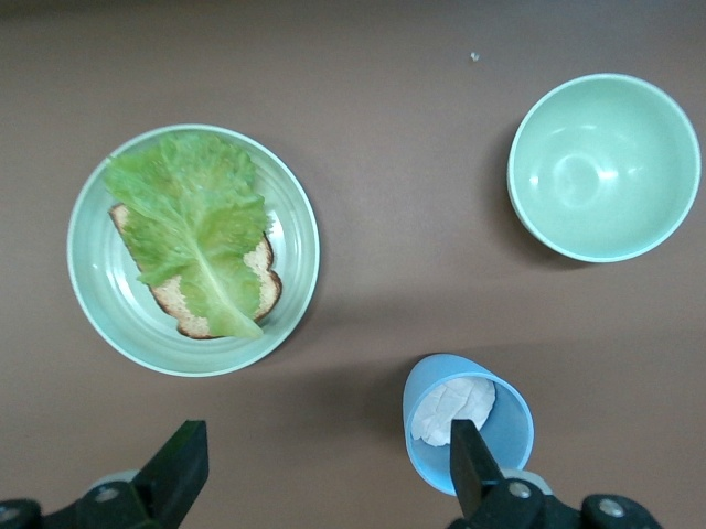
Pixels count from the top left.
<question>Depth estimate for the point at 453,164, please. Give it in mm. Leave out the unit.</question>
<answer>358</answer>
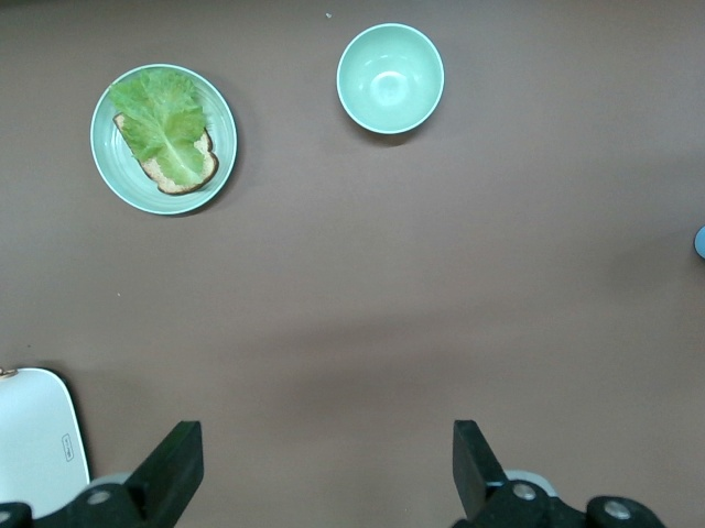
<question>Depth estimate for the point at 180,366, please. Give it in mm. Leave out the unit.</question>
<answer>634</answer>
